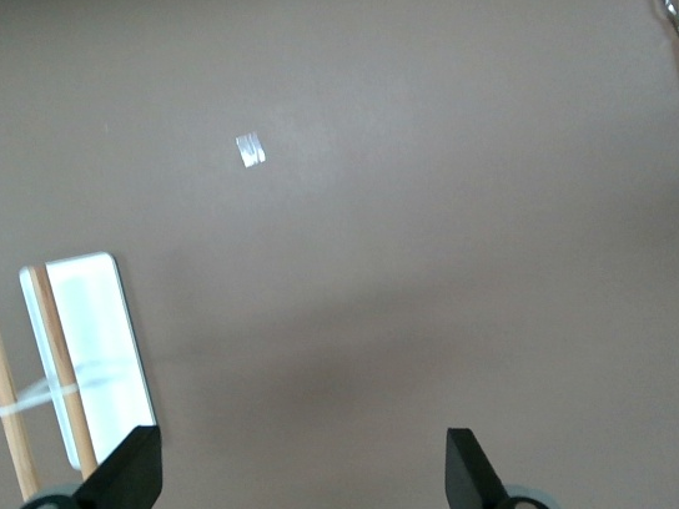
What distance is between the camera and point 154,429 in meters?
0.145

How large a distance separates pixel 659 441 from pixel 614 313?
0.559 ft

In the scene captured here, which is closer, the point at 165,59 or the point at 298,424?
the point at 165,59

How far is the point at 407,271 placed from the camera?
22.08 inches

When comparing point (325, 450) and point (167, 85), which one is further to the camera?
point (325, 450)

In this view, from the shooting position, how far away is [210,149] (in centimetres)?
54.2

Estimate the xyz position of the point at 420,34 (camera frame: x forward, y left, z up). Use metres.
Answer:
(0.541, -0.090, 0.247)

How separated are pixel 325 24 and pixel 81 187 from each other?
0.329m

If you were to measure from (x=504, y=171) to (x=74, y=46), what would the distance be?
0.502 m

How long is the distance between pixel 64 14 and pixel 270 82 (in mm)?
237

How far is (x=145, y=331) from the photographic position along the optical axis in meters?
0.555

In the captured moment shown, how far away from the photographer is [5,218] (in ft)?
1.769

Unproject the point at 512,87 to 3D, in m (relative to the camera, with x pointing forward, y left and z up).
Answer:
(0.549, -0.197, 0.190)

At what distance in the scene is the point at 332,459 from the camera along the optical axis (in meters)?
0.575

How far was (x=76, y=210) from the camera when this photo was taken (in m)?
0.541

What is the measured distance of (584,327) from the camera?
0.574m

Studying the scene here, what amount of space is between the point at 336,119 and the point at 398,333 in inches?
10.10

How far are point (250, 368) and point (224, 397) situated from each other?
0.046m

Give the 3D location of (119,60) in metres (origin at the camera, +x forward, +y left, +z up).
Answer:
(0.531, 0.244, 0.215)

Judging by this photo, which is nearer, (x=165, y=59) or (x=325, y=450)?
(x=165, y=59)

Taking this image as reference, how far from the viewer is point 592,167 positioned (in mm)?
560
